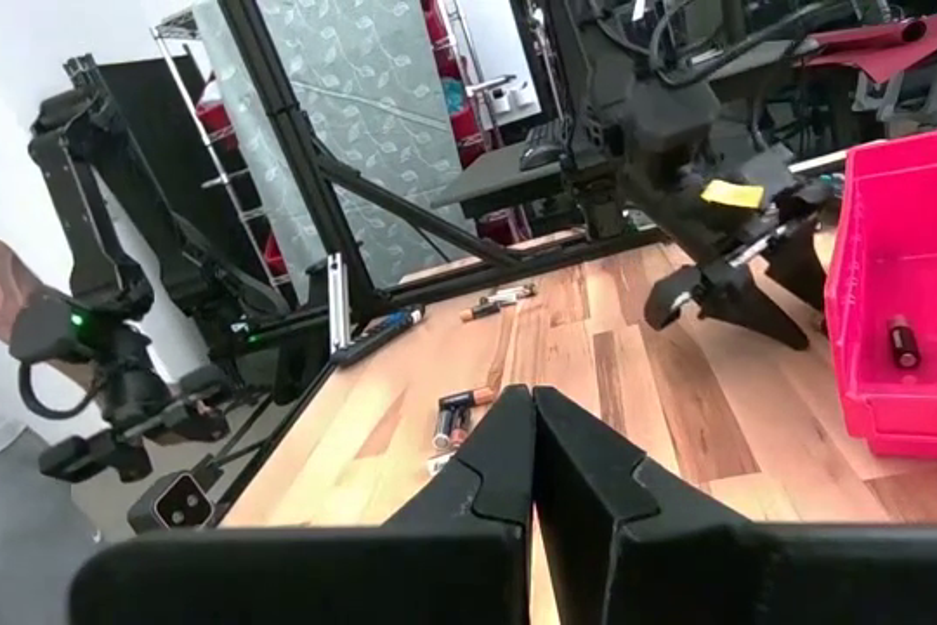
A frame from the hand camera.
What's the along-axis gap between the gripper tips and the black-and-copper battery at pixel (903, 339)? Answer in centimetres. Digits only.
24.2
how far is the black-and-copper battery at pixel (903, 339) off the gripper centerline, left or right? Answer in centimetres. Digits only. Count right as positive.
26.4
